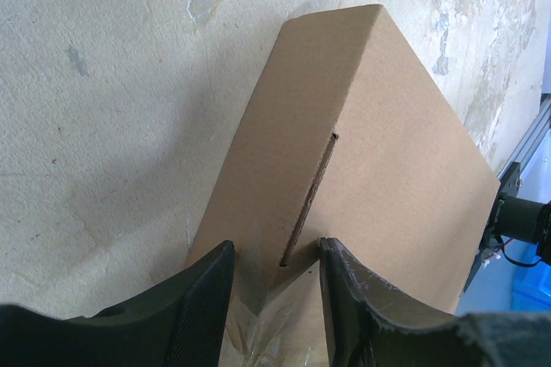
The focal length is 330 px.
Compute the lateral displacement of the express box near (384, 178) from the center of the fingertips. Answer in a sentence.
The lateral offset of the express box near (384, 178) from the gripper fingertips is 0.053 metres to the right.
